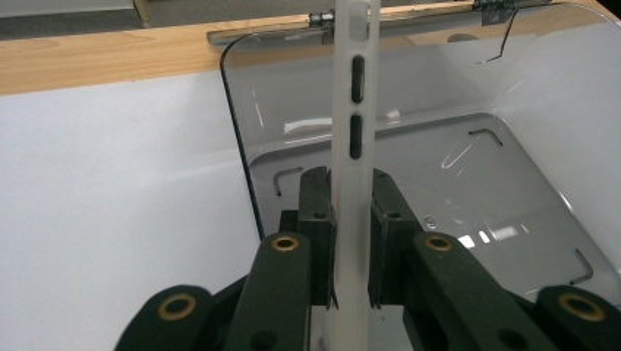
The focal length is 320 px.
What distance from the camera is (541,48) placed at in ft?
1.088

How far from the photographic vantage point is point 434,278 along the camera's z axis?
6.2 cm

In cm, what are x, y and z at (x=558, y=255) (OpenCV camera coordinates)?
(16.6, 5.4, 21.2)

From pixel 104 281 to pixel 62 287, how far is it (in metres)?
0.022

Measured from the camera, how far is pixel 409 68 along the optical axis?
21.0 centimetres

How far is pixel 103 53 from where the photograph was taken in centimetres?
29.9

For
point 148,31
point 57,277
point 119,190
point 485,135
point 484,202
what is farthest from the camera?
point 148,31

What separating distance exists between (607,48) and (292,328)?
46.6 centimetres

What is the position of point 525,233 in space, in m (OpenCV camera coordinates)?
(0.148, 0.040, 0.218)

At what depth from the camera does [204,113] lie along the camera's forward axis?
248 mm

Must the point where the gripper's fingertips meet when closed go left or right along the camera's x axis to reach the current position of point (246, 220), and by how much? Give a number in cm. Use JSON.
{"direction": "left", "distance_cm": 5.2}

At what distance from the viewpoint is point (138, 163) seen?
0.721ft

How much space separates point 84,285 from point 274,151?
5.53 inches

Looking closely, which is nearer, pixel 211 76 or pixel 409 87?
pixel 409 87

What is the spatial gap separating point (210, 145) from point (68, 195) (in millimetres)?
94

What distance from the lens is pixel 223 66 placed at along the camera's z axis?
137 millimetres

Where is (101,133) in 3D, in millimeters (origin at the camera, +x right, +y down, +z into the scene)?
(-152, -30, 229)

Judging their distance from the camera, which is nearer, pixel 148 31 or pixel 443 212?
pixel 443 212

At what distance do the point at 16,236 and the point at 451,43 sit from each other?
0.945 feet

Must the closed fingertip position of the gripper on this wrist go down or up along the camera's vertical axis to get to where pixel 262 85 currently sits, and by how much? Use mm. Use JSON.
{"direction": "up", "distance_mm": 58}

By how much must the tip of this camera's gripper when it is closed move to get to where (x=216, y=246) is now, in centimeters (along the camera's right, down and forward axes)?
(-6.8, 3.6, 8.2)

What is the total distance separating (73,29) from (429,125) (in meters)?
1.368

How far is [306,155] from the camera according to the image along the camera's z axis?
0.235 metres

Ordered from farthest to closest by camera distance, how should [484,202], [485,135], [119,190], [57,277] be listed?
[485,135]
[484,202]
[119,190]
[57,277]

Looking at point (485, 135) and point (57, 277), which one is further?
point (485, 135)

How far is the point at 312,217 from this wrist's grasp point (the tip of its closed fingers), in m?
0.033

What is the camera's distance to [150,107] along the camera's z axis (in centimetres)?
24.5
